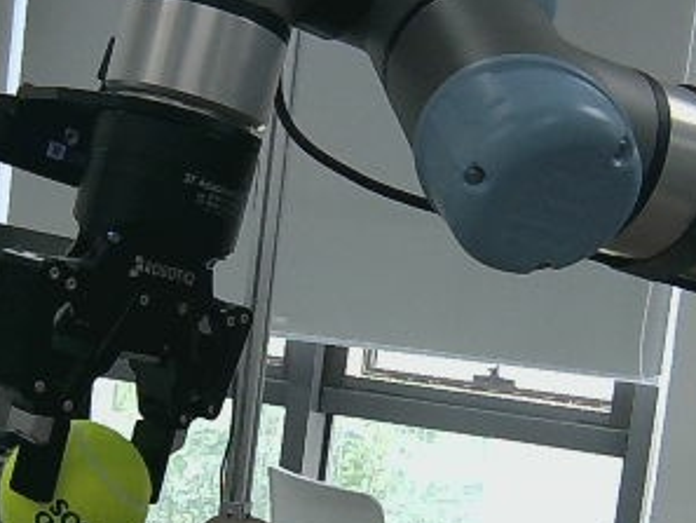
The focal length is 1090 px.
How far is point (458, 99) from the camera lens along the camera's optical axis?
434 mm

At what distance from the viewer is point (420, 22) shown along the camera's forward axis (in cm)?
47.1

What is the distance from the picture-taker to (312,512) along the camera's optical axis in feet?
6.906

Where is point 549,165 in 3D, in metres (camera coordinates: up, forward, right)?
(0.036, 0.418, 0.075)

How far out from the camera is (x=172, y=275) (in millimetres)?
474

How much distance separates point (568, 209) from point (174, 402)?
224 millimetres

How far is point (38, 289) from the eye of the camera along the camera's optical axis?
0.467 m

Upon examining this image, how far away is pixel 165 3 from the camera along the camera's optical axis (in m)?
0.459

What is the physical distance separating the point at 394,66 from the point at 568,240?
109 millimetres

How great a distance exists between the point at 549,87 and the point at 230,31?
13.3cm

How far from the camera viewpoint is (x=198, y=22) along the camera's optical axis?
45.7 cm

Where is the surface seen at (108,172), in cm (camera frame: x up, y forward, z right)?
(3.7, 46.1, -10.1)

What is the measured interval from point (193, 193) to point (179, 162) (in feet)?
0.047

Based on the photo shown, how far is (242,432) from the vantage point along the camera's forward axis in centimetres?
142.9

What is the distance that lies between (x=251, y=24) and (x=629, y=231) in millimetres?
186

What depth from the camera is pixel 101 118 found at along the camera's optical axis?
1.525 ft

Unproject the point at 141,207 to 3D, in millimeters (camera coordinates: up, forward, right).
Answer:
(23, 460, -87)
